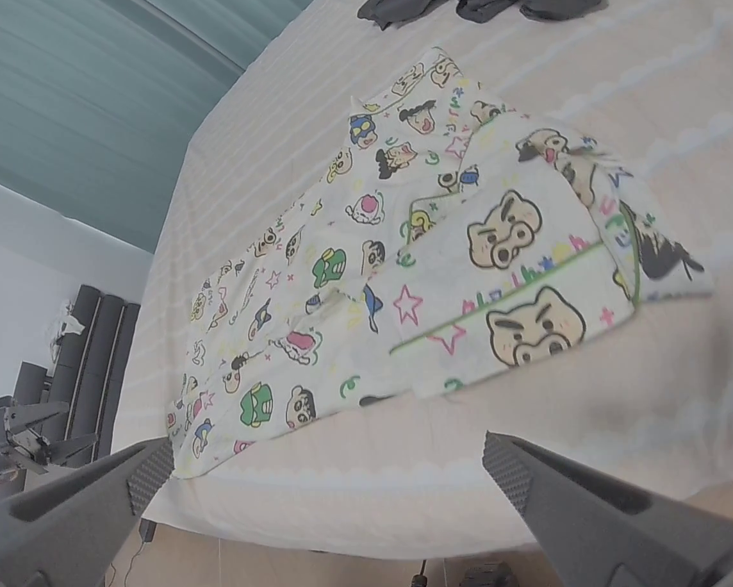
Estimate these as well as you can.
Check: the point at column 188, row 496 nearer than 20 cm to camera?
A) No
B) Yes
A)
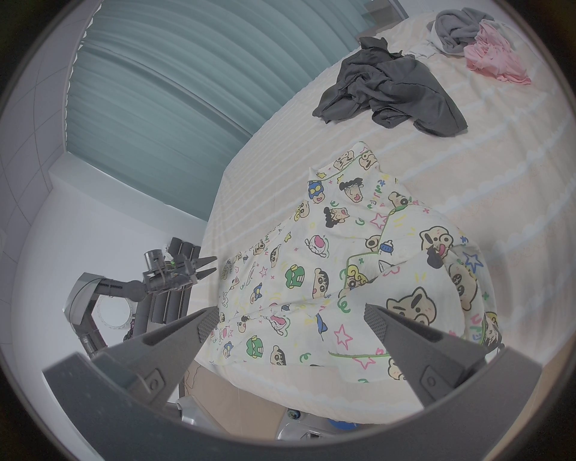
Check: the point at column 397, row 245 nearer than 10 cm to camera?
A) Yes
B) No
B)
